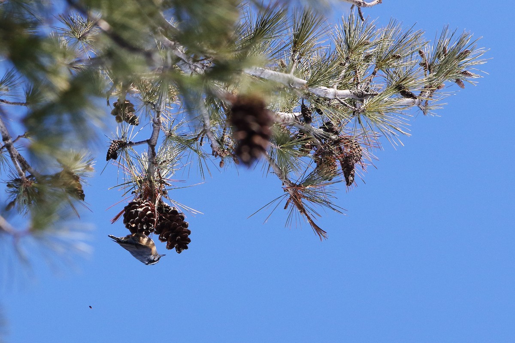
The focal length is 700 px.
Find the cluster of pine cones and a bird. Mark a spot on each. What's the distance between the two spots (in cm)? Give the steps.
Cluster of pine cones: pixel (158, 222), depth ≈ 133.5 cm
Bird: pixel (139, 247), depth ≈ 129.6 cm
Gap across the image ≈ 5.2 cm
Depth gap = 133.5 - 129.6 = 3.9 cm
Total distance = √(gap across the image² + depth gap²) = √(5.2² + 3.9²) = 6.5 cm
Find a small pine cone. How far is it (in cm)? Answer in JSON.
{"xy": [250, 127], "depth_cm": 82.8}
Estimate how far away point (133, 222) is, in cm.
131.3
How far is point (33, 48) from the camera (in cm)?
89.1
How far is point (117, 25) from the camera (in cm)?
86.0
